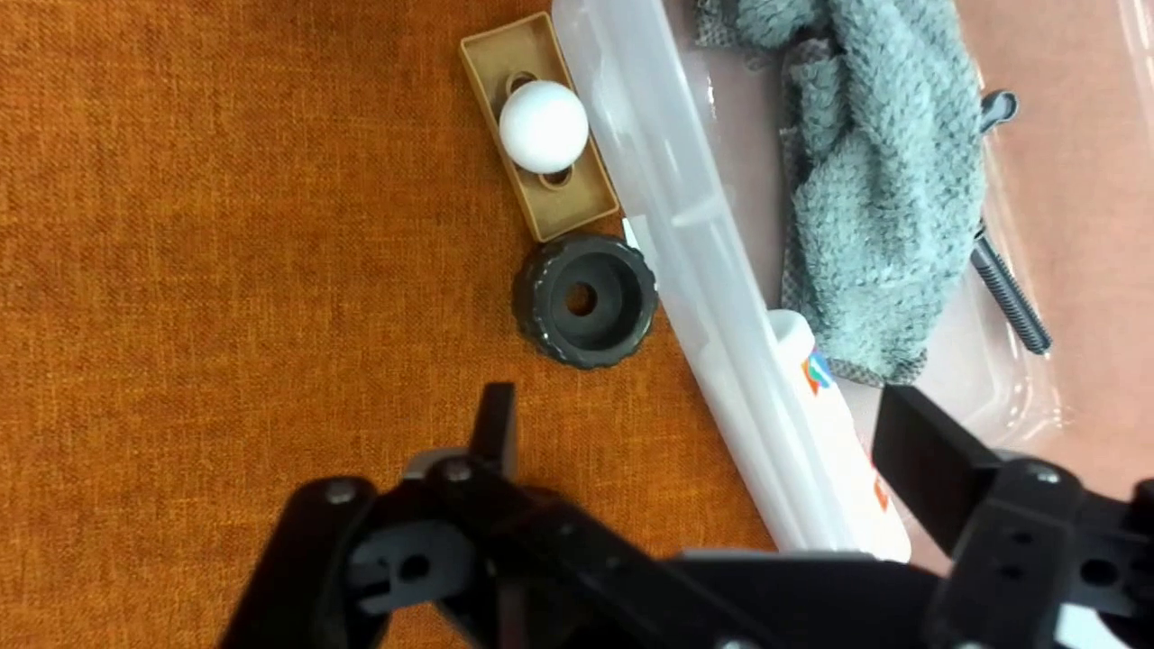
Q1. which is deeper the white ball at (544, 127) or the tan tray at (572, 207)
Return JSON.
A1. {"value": "tan tray"}

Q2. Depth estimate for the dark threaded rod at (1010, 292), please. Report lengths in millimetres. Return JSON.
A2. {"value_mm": 354}

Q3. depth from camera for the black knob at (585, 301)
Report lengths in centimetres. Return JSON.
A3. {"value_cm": 30.6}

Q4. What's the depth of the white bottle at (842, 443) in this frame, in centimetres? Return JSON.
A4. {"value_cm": 27.8}

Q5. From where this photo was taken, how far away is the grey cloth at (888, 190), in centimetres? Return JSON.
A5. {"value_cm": 29.4}

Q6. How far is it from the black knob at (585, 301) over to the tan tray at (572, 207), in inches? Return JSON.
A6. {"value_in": 1.7}

